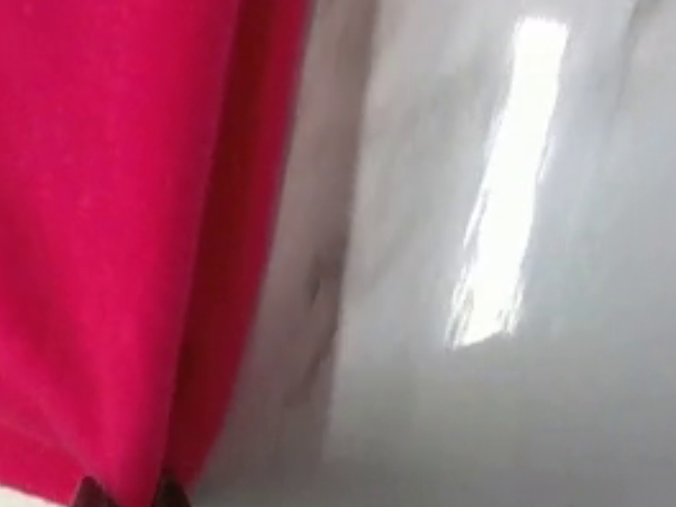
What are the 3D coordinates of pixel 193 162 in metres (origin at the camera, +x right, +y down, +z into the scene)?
(-0.018, -0.011, 0.128)

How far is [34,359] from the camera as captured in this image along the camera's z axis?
0.143 m

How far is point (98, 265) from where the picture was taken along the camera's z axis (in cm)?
13.6

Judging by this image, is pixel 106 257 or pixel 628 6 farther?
pixel 106 257

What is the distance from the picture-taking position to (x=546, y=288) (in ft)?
0.379

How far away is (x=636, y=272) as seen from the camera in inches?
4.35

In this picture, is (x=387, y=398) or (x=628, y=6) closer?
(x=628, y=6)

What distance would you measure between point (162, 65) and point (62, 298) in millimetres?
37

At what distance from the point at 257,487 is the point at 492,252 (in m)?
0.049

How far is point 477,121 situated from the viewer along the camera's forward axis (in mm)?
116

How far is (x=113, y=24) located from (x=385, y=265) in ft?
0.154

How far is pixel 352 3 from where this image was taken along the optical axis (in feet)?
0.400

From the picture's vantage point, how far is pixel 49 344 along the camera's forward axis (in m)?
0.141

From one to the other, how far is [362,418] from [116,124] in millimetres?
50

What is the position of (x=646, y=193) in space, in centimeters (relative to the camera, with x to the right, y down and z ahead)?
(3.0, -0.6, 10.9)

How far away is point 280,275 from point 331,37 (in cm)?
3.0

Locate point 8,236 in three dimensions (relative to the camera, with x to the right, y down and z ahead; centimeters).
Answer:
(-4.9, -0.3, 14.5)

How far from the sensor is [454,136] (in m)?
0.118

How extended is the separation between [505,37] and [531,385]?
0.038 meters

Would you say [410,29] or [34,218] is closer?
[410,29]

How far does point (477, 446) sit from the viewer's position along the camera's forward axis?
0.123 m
